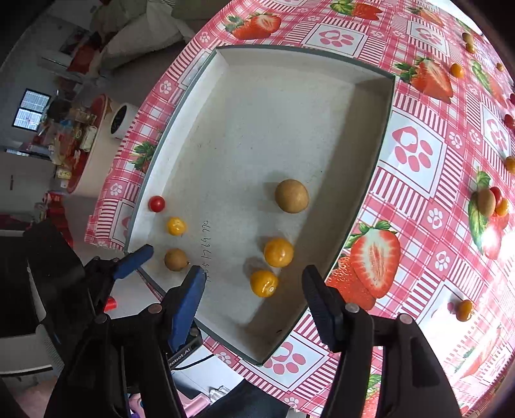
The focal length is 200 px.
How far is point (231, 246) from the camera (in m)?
0.190
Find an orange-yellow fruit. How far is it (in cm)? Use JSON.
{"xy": [277, 251], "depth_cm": 15.4}
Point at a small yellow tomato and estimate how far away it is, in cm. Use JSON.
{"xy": [176, 225], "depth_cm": 20.0}
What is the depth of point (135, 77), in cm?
119.4
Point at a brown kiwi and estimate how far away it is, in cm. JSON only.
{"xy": [292, 196], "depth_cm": 14.8}
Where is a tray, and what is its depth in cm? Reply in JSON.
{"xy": [263, 115], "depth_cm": 18.5}
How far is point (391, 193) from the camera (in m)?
0.141
